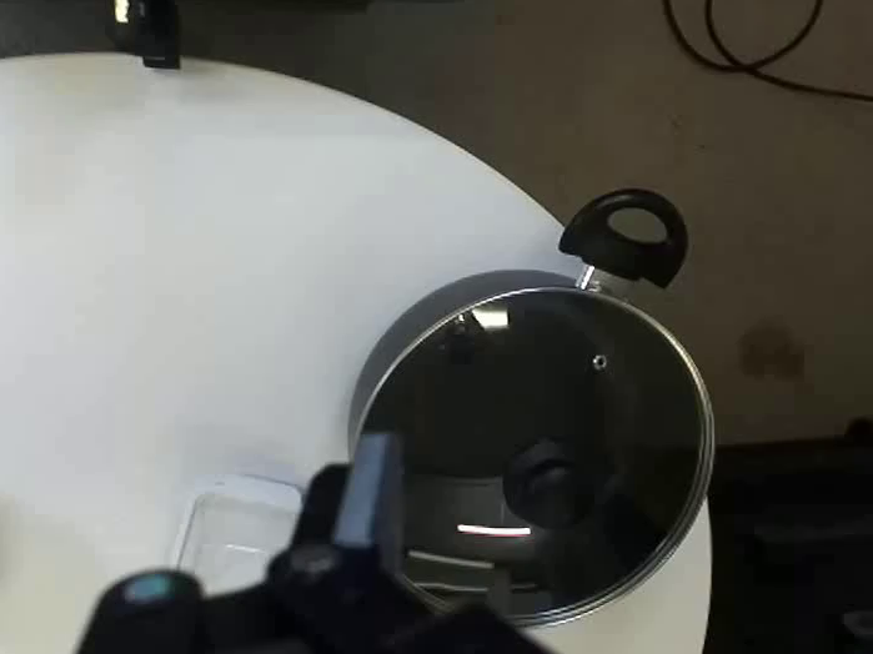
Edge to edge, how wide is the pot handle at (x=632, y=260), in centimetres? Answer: 7.3 cm
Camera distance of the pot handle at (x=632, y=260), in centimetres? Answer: 58.1 cm
